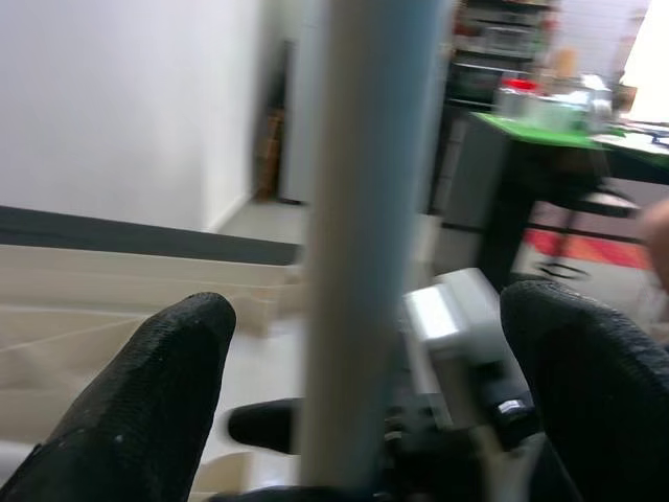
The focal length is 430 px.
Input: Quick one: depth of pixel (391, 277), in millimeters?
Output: Roughly 94 millimeters.
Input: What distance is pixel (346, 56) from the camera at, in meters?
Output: The depth is 0.080 meters.
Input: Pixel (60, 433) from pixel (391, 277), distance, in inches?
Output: About 2.5 inches.
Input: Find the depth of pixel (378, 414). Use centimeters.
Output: 10.5 centimeters from the camera.
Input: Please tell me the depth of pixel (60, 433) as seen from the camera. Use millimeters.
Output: Approximately 55 millimeters.
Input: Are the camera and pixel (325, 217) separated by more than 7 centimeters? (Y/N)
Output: Y.
